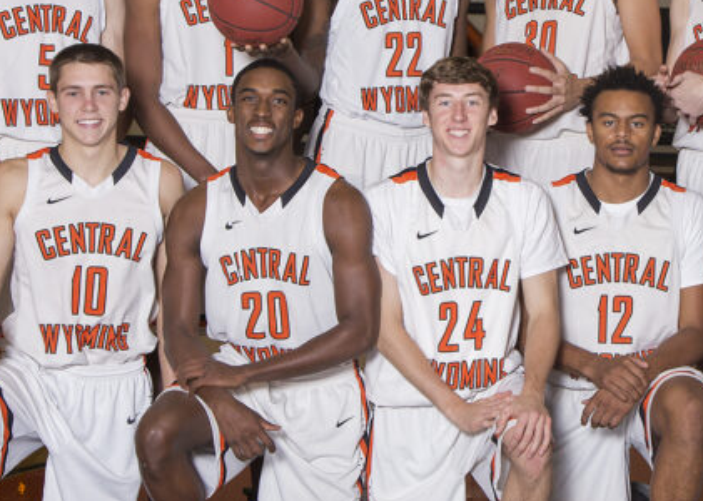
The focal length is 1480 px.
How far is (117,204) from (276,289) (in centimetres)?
46

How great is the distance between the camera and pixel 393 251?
3704 mm

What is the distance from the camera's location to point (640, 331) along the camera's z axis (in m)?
3.81

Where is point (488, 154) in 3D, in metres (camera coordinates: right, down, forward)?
(0.41, -0.29, 4.45)

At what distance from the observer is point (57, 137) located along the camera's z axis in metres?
4.26

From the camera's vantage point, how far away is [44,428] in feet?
12.3

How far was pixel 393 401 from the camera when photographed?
372 centimetres

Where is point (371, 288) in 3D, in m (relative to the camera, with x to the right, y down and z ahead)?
(0.05, 0.09, 3.65)

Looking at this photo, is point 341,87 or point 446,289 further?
point 341,87

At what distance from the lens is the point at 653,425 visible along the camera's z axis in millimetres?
3600

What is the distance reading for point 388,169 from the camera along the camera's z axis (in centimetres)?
434

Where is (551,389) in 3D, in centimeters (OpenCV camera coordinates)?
(52, 36, 384)

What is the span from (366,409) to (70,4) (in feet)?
4.72

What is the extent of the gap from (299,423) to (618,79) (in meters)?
1.20

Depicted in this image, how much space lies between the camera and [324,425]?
377 centimetres

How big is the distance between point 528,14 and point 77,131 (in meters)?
1.37

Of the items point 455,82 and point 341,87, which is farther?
point 341,87

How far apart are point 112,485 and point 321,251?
78 centimetres

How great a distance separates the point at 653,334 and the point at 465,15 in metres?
1.25

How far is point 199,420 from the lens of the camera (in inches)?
143
